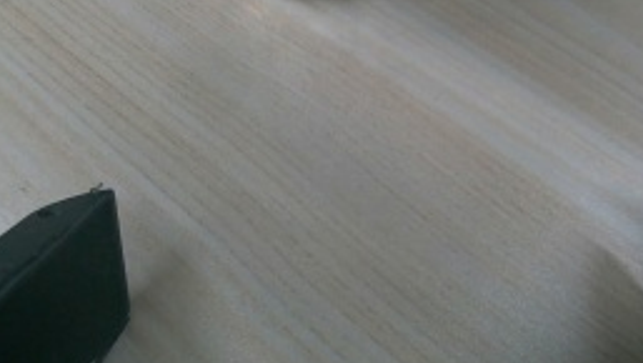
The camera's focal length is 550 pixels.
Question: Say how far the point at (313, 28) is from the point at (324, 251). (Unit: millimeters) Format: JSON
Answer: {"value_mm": 54}

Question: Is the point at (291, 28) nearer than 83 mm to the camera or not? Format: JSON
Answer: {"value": false}

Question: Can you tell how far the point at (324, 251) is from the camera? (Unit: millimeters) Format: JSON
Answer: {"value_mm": 103}

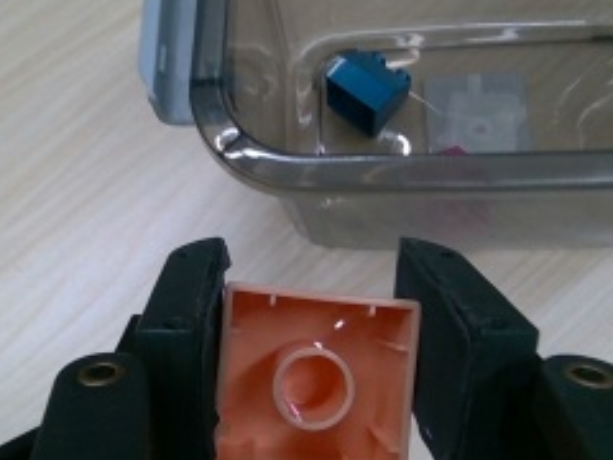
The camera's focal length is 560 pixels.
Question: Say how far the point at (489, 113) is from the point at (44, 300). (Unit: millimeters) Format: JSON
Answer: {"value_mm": 253}

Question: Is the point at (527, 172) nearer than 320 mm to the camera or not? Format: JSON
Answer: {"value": true}

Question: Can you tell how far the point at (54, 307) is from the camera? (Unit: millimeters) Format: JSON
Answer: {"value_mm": 280}

